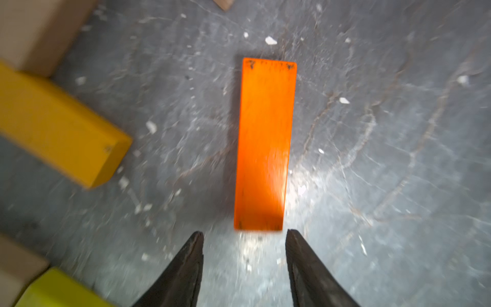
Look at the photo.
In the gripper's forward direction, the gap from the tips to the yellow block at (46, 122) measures 17 mm.
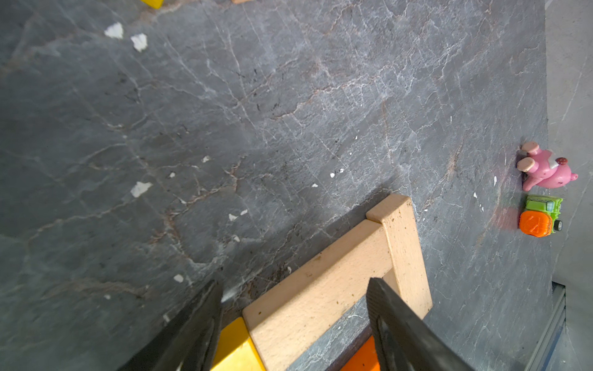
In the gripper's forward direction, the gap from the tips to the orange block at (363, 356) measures 10 mm.
